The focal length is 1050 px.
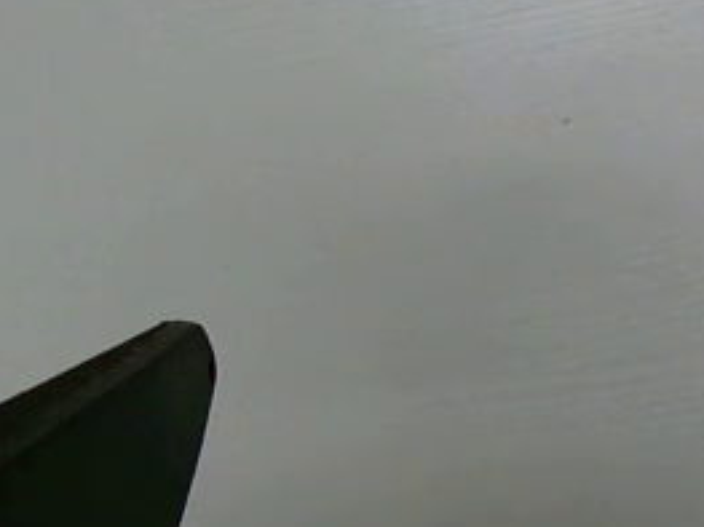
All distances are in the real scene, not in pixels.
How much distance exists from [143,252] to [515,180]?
151 millimetres

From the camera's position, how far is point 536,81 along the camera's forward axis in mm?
394

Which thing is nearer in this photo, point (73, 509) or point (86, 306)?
point (73, 509)

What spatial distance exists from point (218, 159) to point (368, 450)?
0.13 m

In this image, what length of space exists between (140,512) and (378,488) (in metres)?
0.30

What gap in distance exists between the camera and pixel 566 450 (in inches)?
16.10

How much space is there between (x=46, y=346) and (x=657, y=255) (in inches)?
9.76

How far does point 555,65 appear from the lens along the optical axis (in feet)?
1.28

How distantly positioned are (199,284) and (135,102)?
7.6 centimetres

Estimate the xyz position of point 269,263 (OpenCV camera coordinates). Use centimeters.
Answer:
(-3.1, 0.0, 42.6)

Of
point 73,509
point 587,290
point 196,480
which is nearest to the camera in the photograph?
point 73,509

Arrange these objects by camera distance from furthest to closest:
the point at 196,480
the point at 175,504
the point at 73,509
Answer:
the point at 196,480, the point at 175,504, the point at 73,509

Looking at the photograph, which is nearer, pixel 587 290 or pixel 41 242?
pixel 587 290

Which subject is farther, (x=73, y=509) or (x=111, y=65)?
(x=111, y=65)

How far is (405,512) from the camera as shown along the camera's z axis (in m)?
0.43

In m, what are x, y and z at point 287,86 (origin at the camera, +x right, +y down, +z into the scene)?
(-0.024, -0.069, 0.416)

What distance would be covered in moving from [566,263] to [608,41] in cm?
8.6

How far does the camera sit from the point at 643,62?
1.259 feet

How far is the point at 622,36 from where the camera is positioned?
0.38 metres

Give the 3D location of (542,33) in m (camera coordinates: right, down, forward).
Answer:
(0.072, -0.087, 0.391)

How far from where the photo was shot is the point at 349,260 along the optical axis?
1.374 ft

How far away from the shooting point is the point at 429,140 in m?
0.41

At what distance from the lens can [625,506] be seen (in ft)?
1.33
